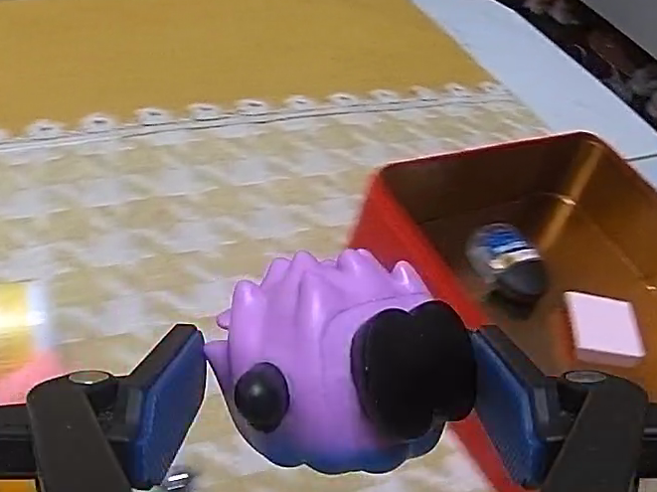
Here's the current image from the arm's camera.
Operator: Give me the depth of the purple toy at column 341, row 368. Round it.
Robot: 0.13 m
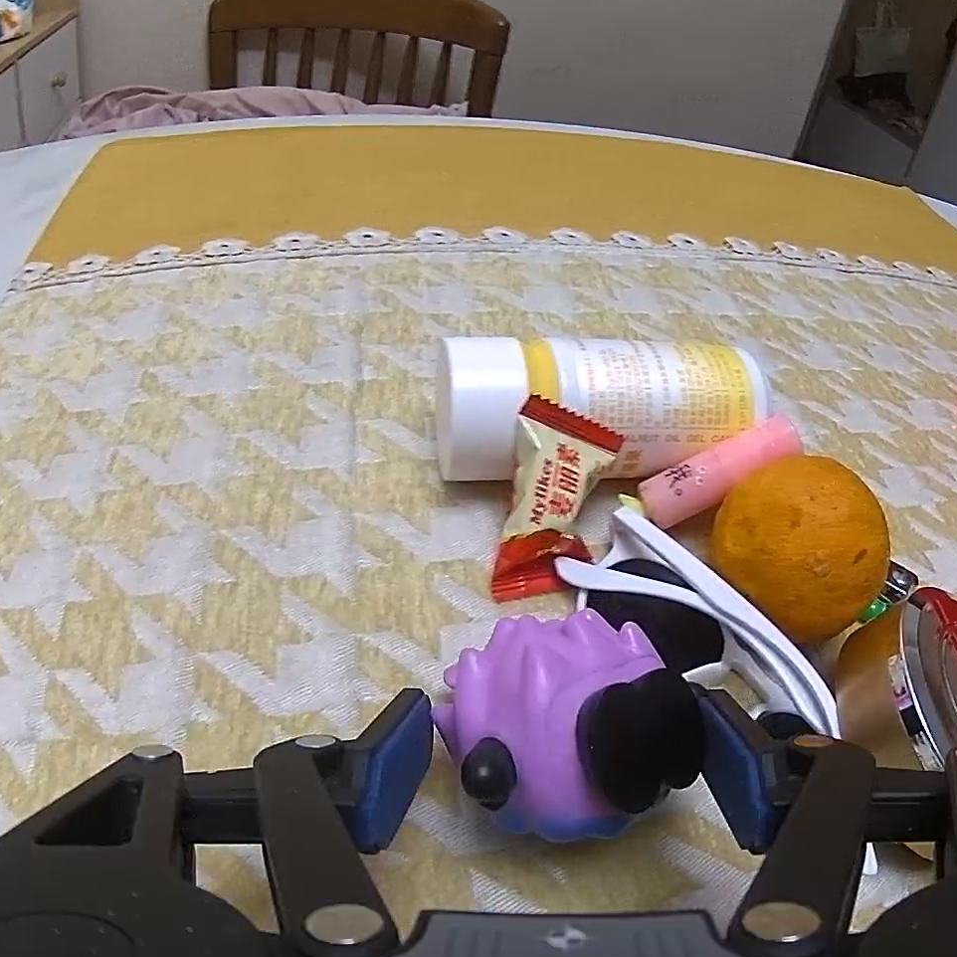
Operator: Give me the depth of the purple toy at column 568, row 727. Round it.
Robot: 0.13 m
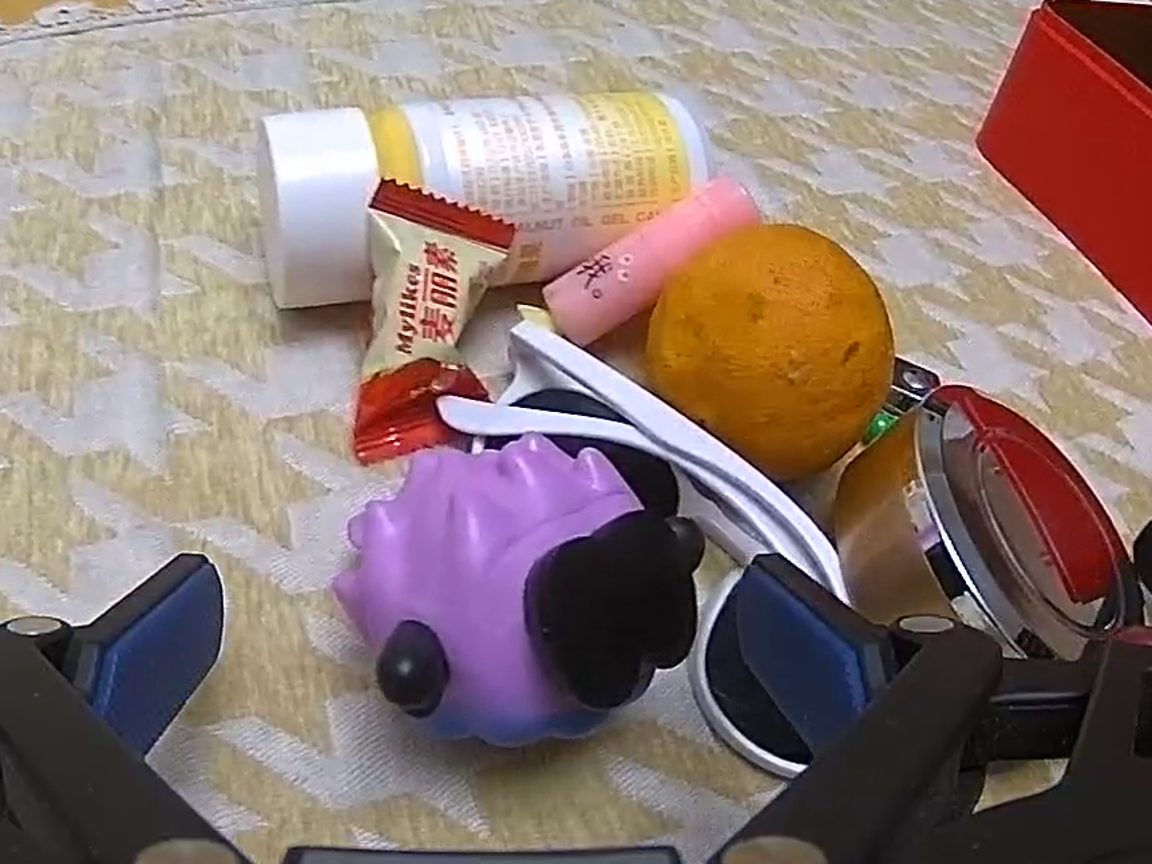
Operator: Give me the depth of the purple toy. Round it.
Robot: 0.14 m
